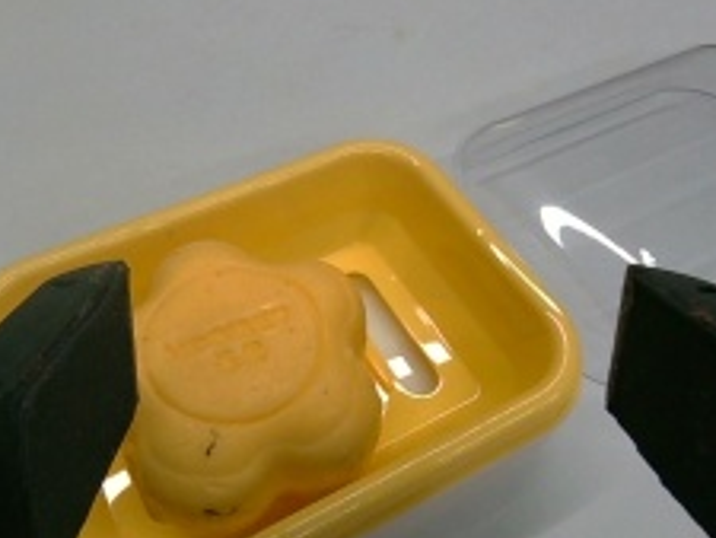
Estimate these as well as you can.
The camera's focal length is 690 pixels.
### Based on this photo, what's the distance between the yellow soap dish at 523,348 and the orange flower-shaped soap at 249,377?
7.0 cm.

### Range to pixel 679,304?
8.5 cm.

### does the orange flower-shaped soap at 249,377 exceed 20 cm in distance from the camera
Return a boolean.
False

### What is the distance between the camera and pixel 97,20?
27.8 cm.

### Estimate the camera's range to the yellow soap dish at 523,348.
17.1 cm.

